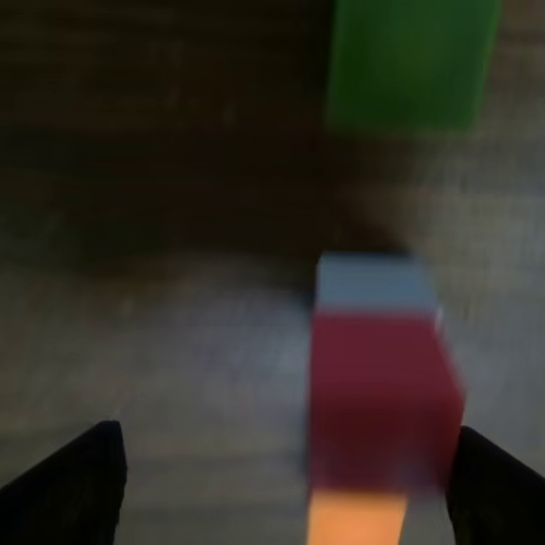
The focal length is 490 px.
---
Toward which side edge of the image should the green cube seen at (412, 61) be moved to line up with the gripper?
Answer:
left
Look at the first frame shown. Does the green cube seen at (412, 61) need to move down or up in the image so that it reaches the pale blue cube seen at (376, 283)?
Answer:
down
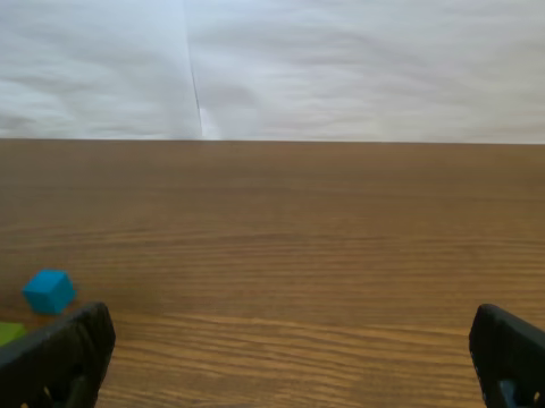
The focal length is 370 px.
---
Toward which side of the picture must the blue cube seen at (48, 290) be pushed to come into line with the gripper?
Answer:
right
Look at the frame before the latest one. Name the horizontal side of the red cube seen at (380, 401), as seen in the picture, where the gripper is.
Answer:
left
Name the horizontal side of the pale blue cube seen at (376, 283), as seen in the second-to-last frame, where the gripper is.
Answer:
left
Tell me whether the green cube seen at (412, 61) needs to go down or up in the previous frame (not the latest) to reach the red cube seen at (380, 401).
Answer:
down
